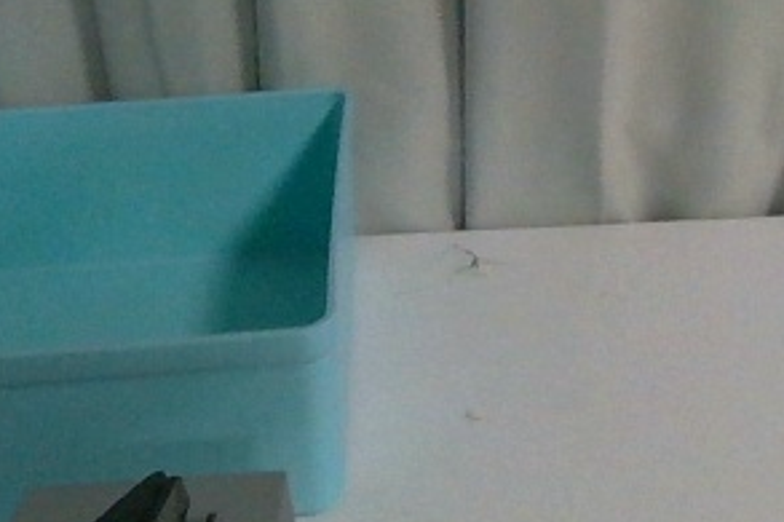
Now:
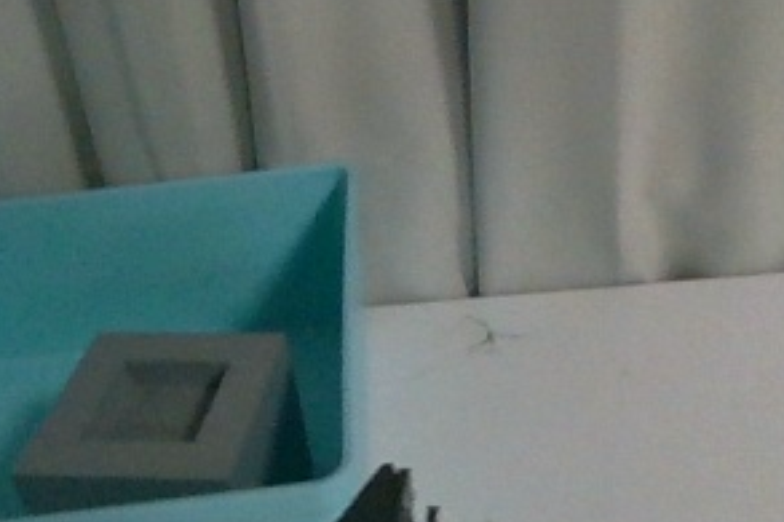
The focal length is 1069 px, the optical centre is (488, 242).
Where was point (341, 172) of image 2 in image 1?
[338, 96]
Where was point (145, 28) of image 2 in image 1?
out of view
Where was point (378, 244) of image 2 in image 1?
[371, 173]
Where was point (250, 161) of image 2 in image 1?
[253, 88]
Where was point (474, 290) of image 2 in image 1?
[462, 223]
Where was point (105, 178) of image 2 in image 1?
[115, 92]
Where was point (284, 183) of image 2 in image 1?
[284, 103]
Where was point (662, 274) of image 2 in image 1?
[642, 214]
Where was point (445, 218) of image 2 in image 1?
[436, 149]
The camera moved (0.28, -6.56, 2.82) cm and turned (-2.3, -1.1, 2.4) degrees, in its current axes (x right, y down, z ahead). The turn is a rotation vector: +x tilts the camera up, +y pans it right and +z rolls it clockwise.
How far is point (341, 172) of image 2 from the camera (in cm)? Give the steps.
Same point in image 1: (338, 96)
Lens distortion: small
With the camera's turn undone = (338, 96) rotated by (2.3, 1.1, -2.4) degrees = (351, 58)
Disparity in y = 58 - 172 = -114 px
Pixels from centre = 58 - 242 = -184 px
Depth = (focal length * move down - pixels from centre * move ahead) / disparity = (1069 * (-6.56) - (-184) * 2.82) / (-114) = (-7012.64 - (-518.88)) / (-114) = -6493.76 / (-114) = 57.0 cm
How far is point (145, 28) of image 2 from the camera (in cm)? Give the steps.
Same point in image 1: out of view, so can't triangulate
Estimated depth: about 50.5 cm
